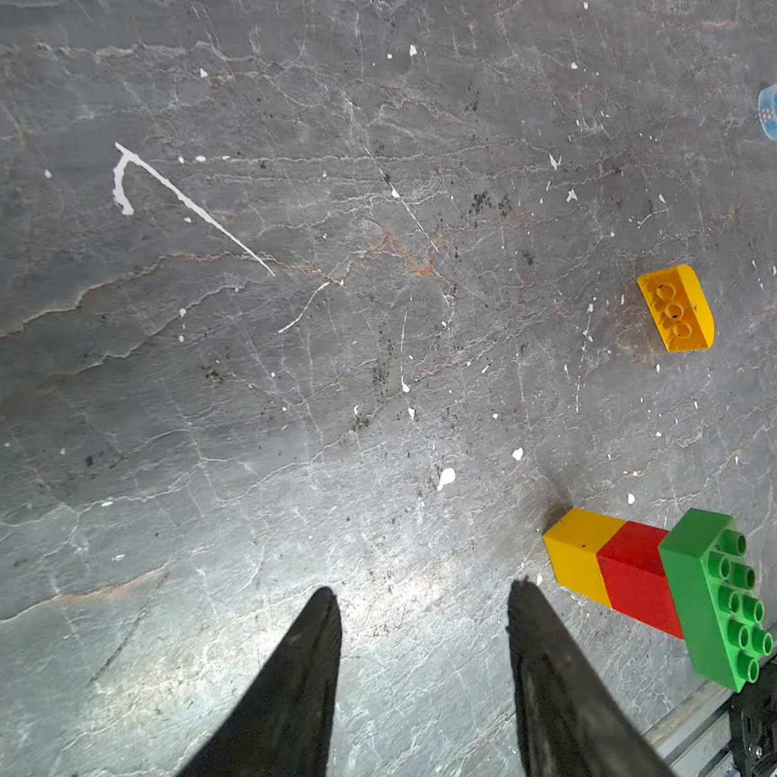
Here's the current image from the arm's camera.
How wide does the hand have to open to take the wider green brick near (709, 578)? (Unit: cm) 3.2 cm
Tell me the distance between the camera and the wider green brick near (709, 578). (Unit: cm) 18.2 cm
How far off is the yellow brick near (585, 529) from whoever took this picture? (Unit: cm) 25.1 cm
